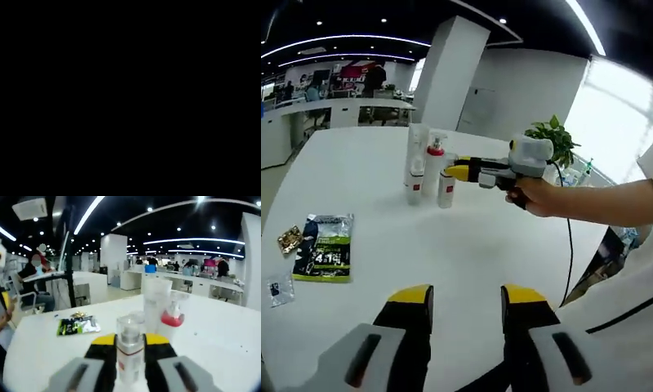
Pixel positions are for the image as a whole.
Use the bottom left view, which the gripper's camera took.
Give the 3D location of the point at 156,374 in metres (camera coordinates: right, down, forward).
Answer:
(0.018, 0.056, 0.053)

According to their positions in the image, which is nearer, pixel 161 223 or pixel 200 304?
pixel 200 304

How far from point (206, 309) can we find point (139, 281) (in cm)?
365.9

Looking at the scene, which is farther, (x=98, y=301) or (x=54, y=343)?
(x=98, y=301)

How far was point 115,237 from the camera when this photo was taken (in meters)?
4.252

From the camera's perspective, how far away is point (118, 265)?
169.09 inches

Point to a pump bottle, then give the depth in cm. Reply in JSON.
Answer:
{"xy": [171, 319], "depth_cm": 15.1}

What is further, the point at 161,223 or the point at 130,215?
the point at 161,223

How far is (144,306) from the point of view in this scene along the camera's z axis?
203mm

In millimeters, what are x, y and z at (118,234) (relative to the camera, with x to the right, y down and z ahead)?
(-577, -2872, 4379)

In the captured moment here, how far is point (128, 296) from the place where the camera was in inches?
126.69

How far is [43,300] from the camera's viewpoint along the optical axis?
108.7 cm

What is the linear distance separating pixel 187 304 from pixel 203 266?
451.4 cm

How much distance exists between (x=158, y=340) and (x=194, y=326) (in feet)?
1.079

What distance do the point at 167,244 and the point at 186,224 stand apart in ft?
8.083

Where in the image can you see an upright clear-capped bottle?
(130, 349)

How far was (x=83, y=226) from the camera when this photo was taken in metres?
3.289

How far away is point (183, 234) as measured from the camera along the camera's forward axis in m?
3.784

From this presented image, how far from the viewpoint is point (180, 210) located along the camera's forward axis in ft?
6.574
